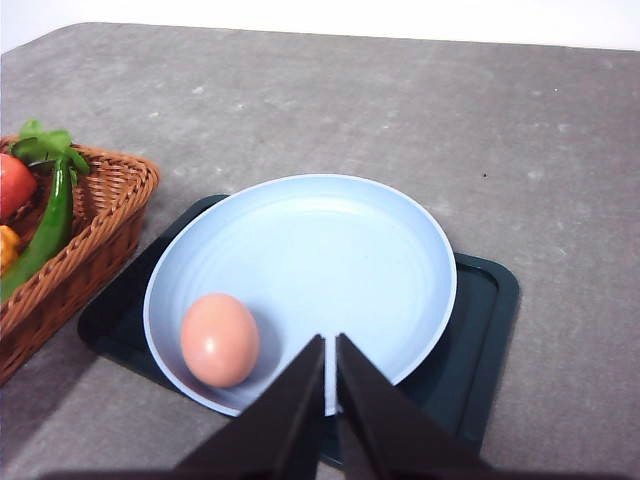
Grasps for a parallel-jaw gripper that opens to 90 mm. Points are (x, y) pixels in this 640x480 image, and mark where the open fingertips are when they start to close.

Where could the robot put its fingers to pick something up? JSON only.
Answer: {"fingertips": [[175, 356], [280, 346]]}

